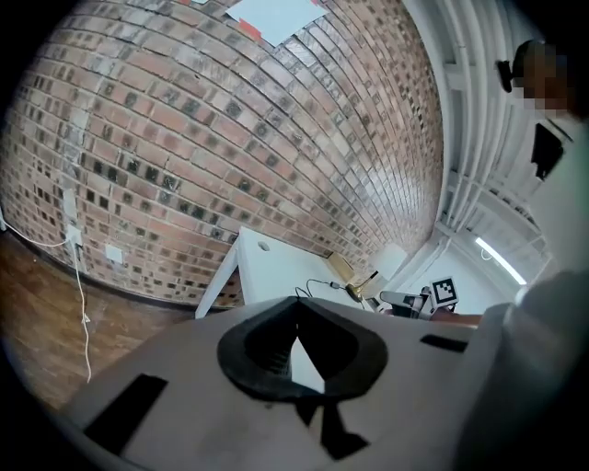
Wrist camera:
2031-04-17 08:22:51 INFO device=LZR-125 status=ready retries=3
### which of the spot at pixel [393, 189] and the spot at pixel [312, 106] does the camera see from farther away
spot at pixel [393, 189]

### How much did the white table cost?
The photo can't tell me that.

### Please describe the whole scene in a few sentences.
A wide fisheye view shows a gripper with dark fingers in front of a white table beside a brick wall. There is a wooden floor with a white cable on the left, and a white ceiling with pipes and a bright strip light on the right. A person with a blurred face is partly visible at the upper right.

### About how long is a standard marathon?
About 42.2 kilometres.

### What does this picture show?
It shows a fisheye view from a gripper in a room with a brick wall, a white table and a person at the edge.

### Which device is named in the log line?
LZR-125

